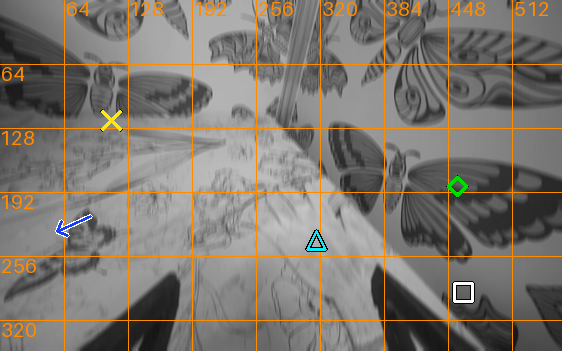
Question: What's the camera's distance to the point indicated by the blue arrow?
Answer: 21.0 cm

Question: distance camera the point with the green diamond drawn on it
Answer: 24.5 cm

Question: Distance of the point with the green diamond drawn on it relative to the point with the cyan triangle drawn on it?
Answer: 18.6 cm

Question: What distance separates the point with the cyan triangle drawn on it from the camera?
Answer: 26.1 cm

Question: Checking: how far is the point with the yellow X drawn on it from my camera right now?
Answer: 38.5 cm

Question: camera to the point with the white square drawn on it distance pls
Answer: 25.2 cm

